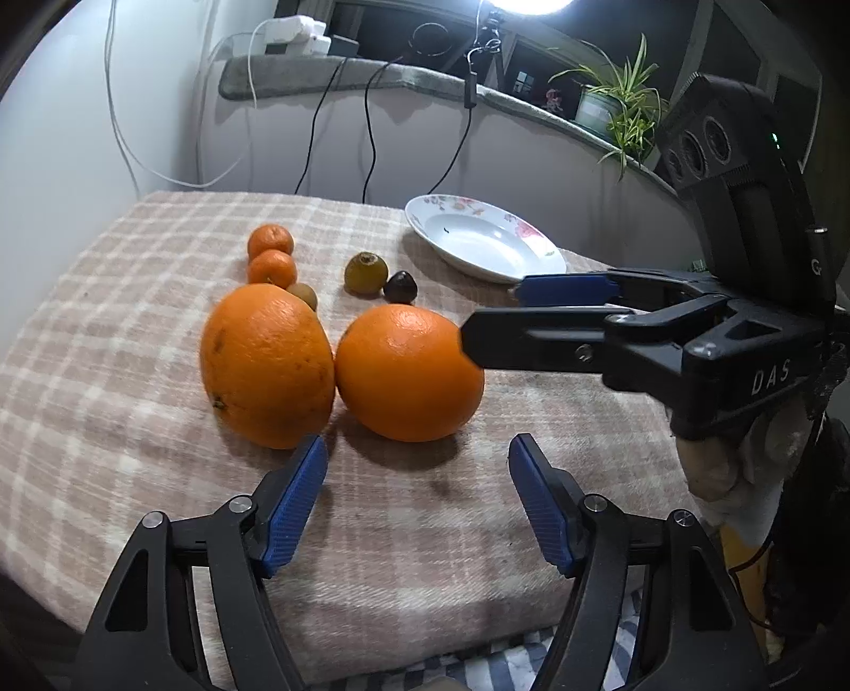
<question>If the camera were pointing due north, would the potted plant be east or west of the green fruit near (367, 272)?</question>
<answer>East</answer>
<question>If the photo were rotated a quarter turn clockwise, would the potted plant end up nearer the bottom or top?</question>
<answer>Bottom</answer>
